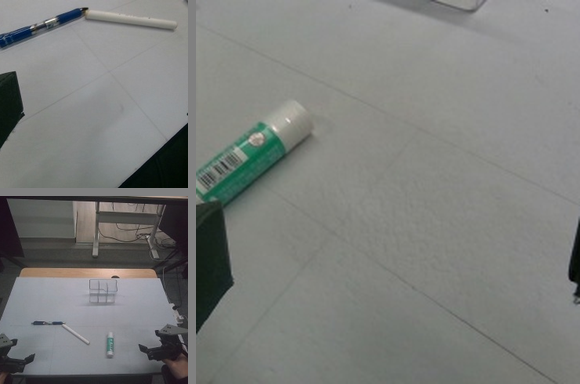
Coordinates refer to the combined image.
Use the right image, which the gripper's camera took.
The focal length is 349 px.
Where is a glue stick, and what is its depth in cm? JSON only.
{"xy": [243, 164], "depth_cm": 20.4}
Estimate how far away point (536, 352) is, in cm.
16.3
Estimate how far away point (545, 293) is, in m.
0.176
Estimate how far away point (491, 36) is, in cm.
28.1
